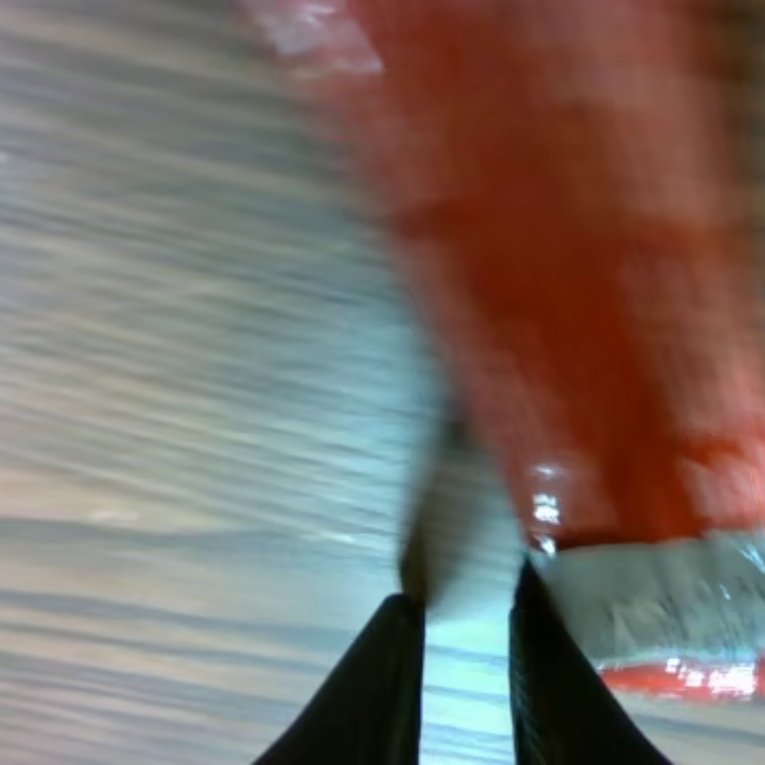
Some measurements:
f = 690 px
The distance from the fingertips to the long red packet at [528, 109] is 6.8 cm.
